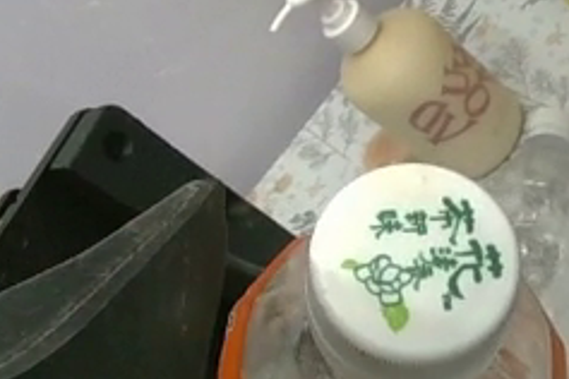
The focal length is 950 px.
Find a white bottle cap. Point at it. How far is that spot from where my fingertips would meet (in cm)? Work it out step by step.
Where the fingertips would meet: at (412, 204), depth ≈ 14.9 cm
White bottle cap: at (411, 250), depth ≈ 14.4 cm
Ahead = object depth − fingertip depth = 14.4 − 14.9 = -0.5 cm
Right of the fingertips ≈ 0.0 cm
Down from the fingertips ≈ 0.7 cm
Total distance = √(ahead² + right² + down²) = √((-0.5)² + 0.0² + 0.7²) = 0.9 cm
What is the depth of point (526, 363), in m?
0.176
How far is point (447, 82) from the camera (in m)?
0.610
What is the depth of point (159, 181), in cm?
24.8
